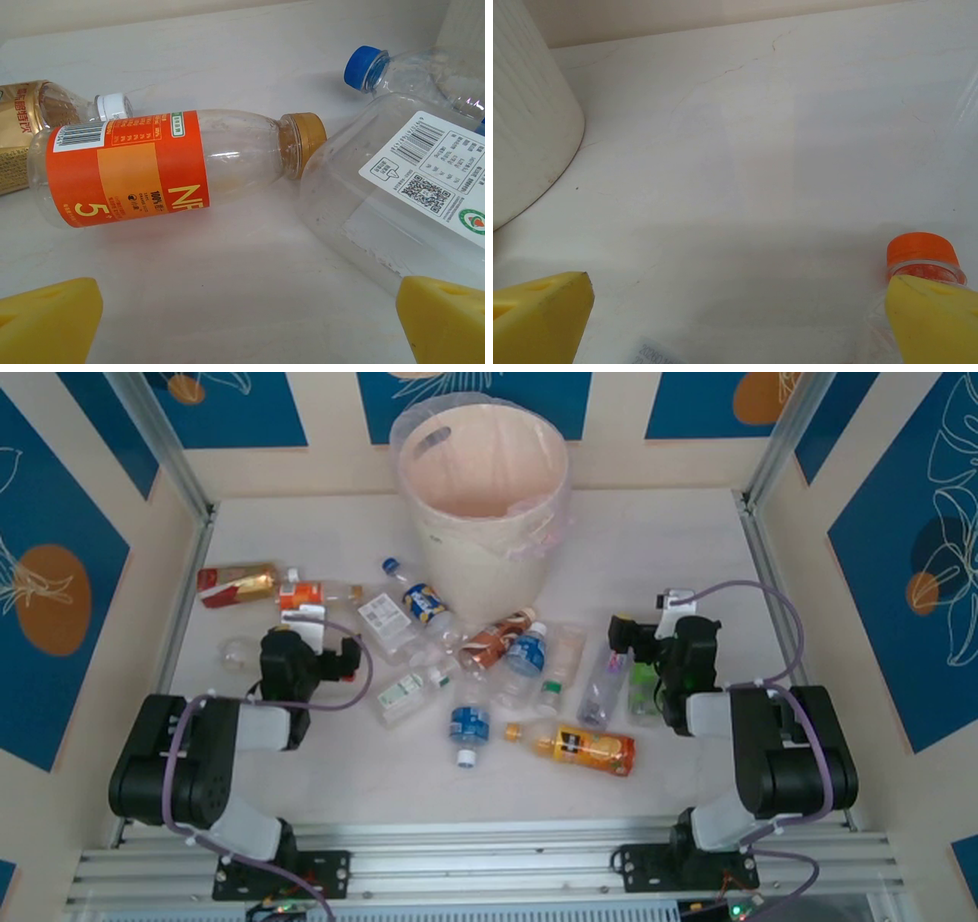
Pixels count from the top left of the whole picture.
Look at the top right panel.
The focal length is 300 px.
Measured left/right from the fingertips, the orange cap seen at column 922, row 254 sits 0.088 m right.
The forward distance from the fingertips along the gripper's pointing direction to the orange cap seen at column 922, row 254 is 0.042 m.
